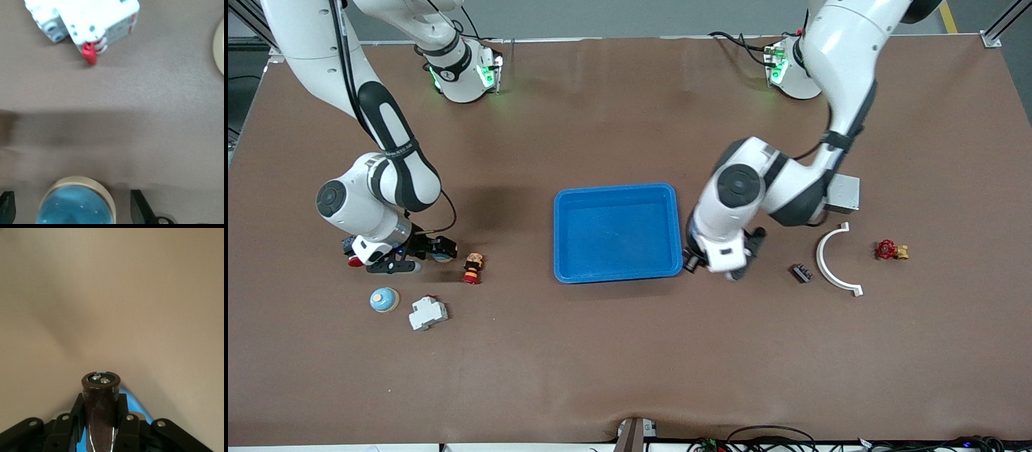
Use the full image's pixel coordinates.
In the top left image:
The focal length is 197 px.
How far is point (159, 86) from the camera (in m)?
0.150
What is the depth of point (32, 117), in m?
0.166
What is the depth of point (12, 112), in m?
0.168
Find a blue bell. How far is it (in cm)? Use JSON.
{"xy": [75, 214], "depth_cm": 13.6}
